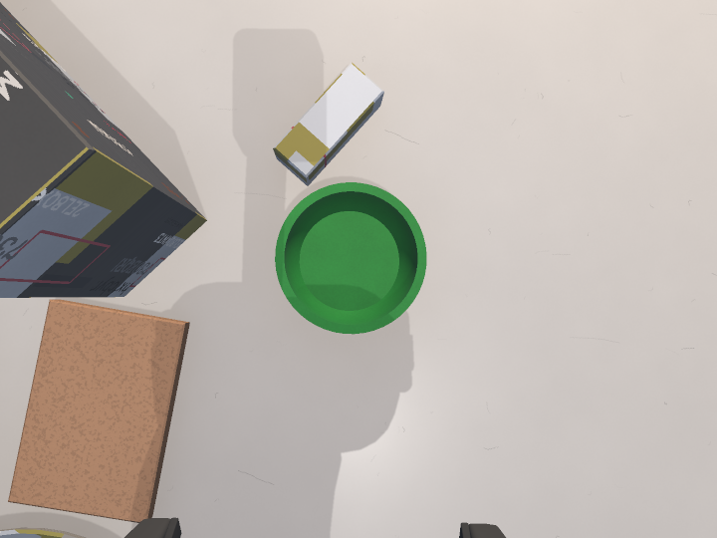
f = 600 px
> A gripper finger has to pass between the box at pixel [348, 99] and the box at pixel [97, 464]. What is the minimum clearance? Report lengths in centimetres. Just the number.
8.1
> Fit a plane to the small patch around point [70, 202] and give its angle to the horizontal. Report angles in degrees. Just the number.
90
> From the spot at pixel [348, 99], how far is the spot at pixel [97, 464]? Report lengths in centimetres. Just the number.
19.0
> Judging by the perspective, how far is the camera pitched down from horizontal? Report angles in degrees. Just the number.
86
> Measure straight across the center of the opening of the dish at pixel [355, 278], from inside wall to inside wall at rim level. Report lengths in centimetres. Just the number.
5.6
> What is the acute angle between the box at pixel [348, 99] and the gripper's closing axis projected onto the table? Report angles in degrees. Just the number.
49
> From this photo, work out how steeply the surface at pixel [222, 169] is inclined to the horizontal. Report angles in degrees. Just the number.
0
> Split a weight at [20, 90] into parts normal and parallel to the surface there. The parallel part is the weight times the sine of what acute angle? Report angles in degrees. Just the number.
0
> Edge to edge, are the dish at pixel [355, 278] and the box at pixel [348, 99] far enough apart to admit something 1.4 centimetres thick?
No.
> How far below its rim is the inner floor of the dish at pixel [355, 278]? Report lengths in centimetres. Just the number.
2.2
